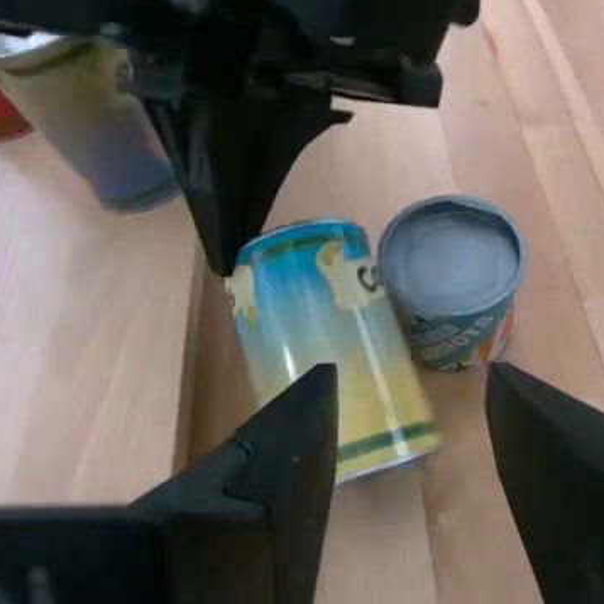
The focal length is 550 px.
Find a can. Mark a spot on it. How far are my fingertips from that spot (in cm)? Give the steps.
Where the fingertips would meet: pixel (424, 392), depth ≈ 10.9 cm
Can: pixel (312, 313), depth ≈ 20.8 cm
Ahead = object depth - fingertip depth = 20.8 - 10.9 = 9.9 cm
Right of the fingertips ≈ -3.3 cm
Down from the fingertips ≈ -1.3 cm
Straight-line distance = √(ahead² + right² + down²) = √(9.9² + (-3.3)² + (-1.3)²) = 10.5 cm
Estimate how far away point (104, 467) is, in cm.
22.4
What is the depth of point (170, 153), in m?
0.21
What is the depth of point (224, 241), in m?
0.22
